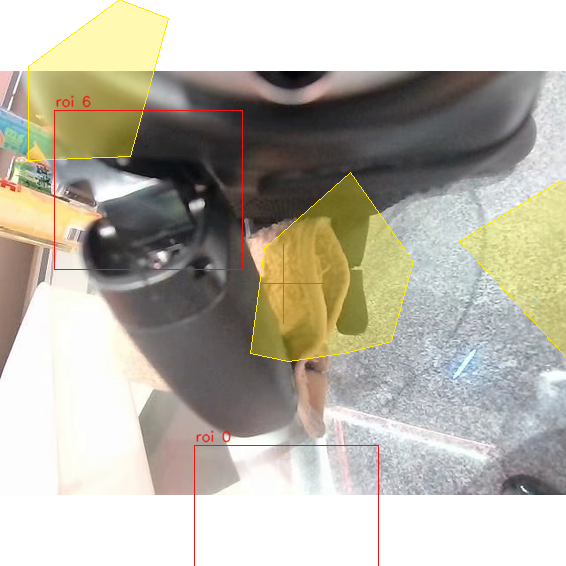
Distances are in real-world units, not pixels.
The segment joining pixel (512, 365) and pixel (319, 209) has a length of 448 mm.
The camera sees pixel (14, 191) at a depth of 368 mm.
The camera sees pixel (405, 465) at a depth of 423 mm.
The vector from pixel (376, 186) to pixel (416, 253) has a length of 474 mm.
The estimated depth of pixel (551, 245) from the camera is 373 mm.
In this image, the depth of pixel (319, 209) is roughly 72 mm.
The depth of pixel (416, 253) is 479 mm.
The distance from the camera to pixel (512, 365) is 369 mm.
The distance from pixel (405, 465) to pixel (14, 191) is 704 mm.
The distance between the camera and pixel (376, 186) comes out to 62 mm.
